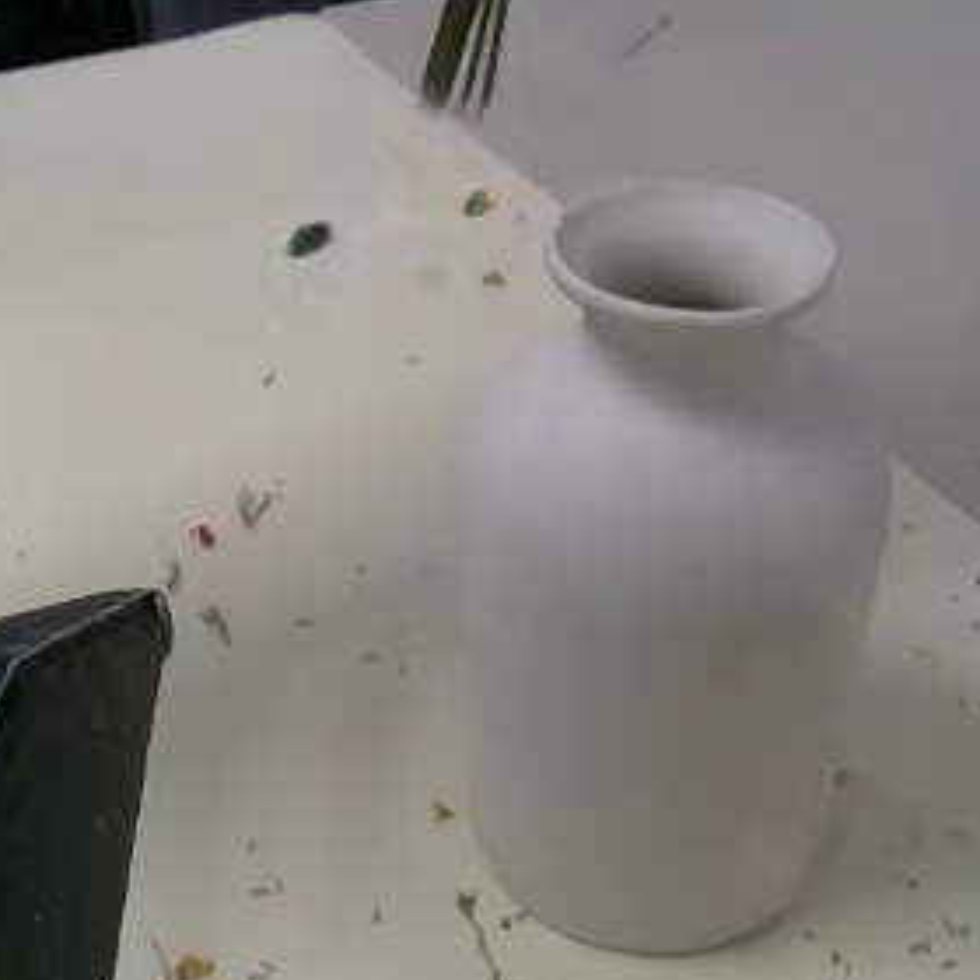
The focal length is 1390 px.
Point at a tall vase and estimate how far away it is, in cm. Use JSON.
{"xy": [673, 467], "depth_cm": 21.5}
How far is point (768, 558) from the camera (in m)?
0.218
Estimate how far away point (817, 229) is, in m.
0.224
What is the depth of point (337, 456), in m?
0.409
